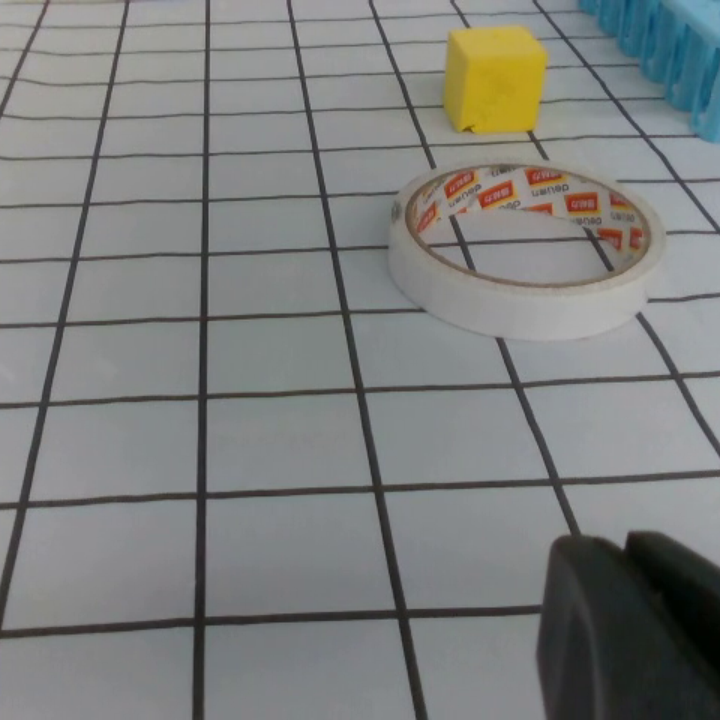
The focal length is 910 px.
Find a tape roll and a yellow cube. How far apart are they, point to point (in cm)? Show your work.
Tape roll: at (473, 300), depth ≈ 30.9 cm
Yellow cube: at (494, 63), depth ≈ 41.2 cm
Gap in the image plane ≈ 11.9 cm
Depth gap = 41.2 - 30.9 = 10.3 cm
Straight-line distance = sqrt(gap in the image plane^2 + depth gap^2) = sqrt(11.9^2 + 10.3^2) = 15.7 cm
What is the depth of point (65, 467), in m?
0.268
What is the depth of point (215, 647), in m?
0.221
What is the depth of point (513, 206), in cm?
37.8
